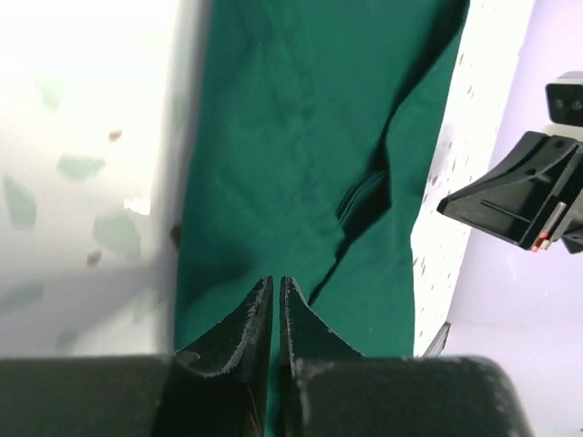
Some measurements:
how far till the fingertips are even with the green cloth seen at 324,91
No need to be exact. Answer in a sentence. Only counting the approach direction, the green cloth seen at 324,91 is forward of the fingertip plane by 10 centimetres.
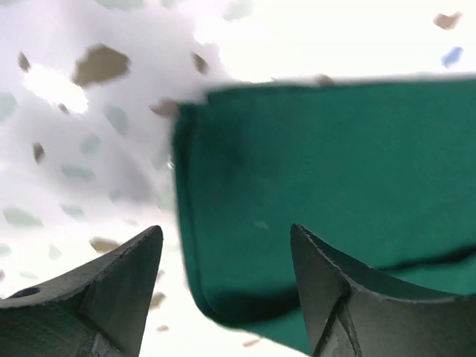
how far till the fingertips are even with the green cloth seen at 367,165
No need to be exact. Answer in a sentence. Only counting the approach direction, the green cloth seen at 367,165 is forward of the fingertip plane by 5 centimetres.
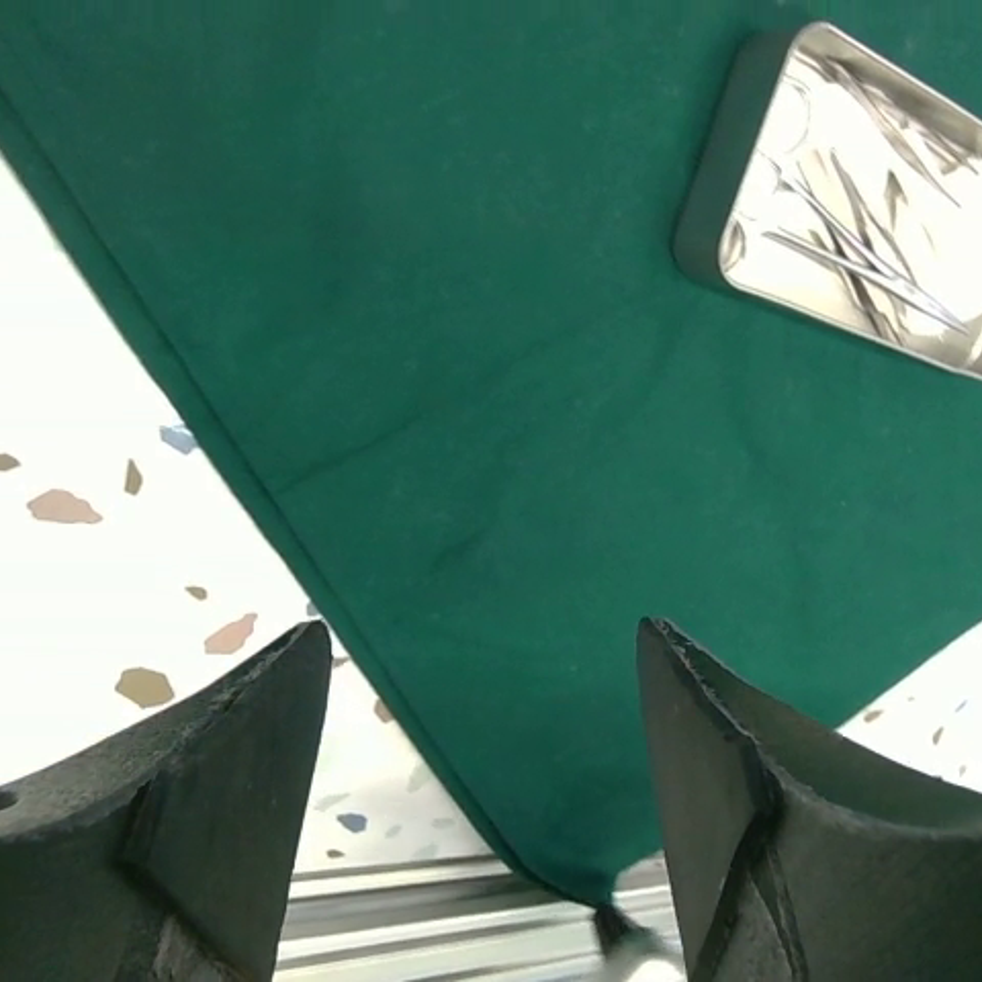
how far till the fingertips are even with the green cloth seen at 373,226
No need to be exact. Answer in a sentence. Only counting the approach direction, the green cloth seen at 373,226 is forward of the fingertip plane by 15 centimetres.
